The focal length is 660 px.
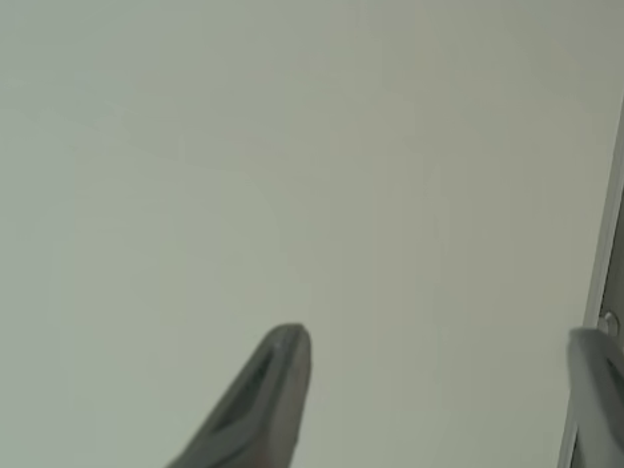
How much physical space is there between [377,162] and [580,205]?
0.751ft

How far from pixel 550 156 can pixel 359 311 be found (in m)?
0.259

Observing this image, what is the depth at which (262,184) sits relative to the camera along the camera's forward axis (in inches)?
26.26

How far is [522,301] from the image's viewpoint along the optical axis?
2.390ft

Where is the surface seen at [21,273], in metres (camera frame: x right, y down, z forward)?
(-0.276, 0.041, 0.684)

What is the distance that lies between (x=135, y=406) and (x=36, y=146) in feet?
0.937

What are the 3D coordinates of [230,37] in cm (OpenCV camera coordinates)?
(-6.6, -16.6, 61.8)

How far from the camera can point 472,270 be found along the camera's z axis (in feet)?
2.333

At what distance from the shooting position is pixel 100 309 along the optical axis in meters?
0.702

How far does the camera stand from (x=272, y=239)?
2.257ft

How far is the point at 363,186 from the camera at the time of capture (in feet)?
2.206

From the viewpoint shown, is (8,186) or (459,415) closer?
(8,186)

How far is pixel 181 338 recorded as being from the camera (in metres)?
0.720

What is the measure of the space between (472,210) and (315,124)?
183 mm

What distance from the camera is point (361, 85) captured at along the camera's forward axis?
63.5 cm

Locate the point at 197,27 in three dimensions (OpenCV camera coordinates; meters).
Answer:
(-0.093, -0.172, 0.614)

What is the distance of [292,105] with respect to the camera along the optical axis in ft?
2.099

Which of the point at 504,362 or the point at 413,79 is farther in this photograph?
the point at 504,362

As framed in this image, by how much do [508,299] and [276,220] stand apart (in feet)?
0.905

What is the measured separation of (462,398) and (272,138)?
37.8 centimetres
